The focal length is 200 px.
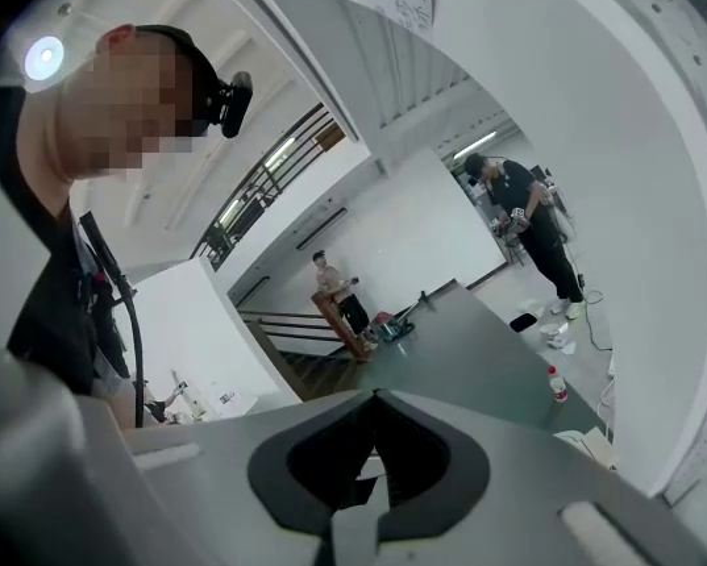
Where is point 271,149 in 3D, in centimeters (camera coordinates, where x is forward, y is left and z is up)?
(305.3, 145.9, 231.3)

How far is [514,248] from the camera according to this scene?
2.966 metres

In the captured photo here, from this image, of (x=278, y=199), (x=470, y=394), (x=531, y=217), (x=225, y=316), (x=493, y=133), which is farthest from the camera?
(x=493, y=133)

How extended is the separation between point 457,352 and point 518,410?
91.9 cm

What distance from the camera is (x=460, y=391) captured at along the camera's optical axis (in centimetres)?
114.0

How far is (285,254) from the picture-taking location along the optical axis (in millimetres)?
4144

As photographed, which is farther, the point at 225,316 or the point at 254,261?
the point at 254,261

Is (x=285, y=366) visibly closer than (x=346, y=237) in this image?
Yes

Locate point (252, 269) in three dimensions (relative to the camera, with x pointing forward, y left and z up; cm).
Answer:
(349.2, 185.1, 26.3)

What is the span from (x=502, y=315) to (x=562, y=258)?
1.124 meters

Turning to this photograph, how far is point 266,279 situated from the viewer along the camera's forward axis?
13.845 feet

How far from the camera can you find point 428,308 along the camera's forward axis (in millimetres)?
3302

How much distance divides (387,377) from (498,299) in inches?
79.62

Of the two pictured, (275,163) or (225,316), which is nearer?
(225,316)

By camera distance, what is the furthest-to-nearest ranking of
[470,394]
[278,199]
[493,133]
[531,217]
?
[493,133] > [278,199] > [531,217] > [470,394]

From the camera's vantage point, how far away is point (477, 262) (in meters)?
3.420

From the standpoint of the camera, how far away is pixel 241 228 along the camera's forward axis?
3551 millimetres

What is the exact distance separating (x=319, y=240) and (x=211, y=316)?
275.3 cm

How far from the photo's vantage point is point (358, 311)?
3414 millimetres

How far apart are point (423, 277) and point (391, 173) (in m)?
2.139

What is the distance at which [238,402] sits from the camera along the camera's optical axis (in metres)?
1.507

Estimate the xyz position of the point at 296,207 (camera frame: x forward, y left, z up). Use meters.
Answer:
(2.921, 0.869, 1.145)

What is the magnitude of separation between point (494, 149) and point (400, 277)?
4123mm
